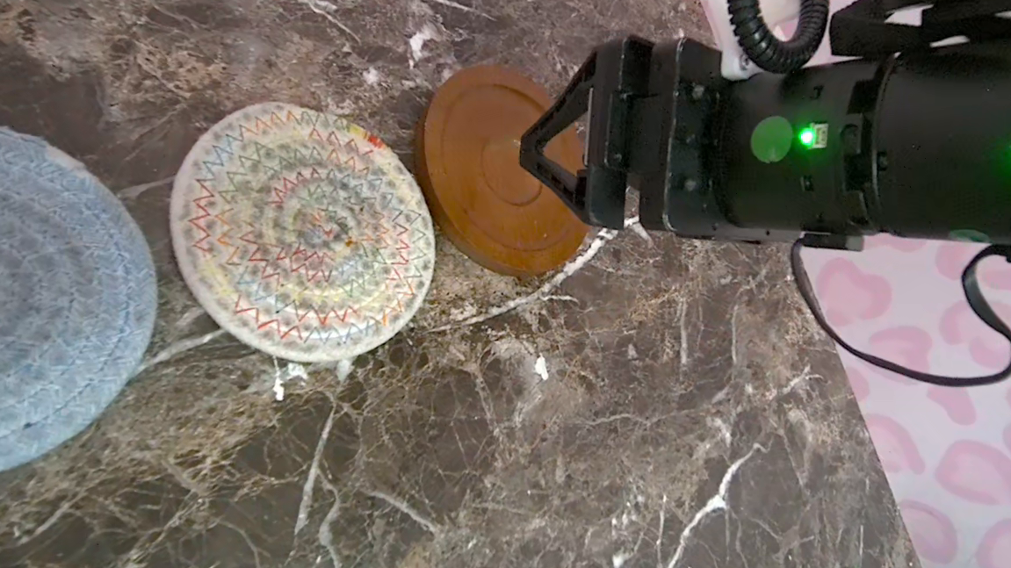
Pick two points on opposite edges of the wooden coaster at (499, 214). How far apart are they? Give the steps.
Actual size ≈ 10.6 cm
Edges: (464, 70), (522, 275)
Apparent size = √((522 − 464)² + (275 − 70)²) = 213 px
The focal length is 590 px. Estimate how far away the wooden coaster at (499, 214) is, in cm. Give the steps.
Distance = focal length × actual size ÷ apparent size = 590 × 10.6 ÷ 213 = 29.4 cm
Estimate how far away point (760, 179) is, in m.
0.207
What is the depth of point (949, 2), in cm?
15.8
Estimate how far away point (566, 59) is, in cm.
38.0
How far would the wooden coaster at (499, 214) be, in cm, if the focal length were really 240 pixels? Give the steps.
Distance = focal length × actual size ÷ apparent size = 240 × 10.6 ÷ 213 = 11.9 cm
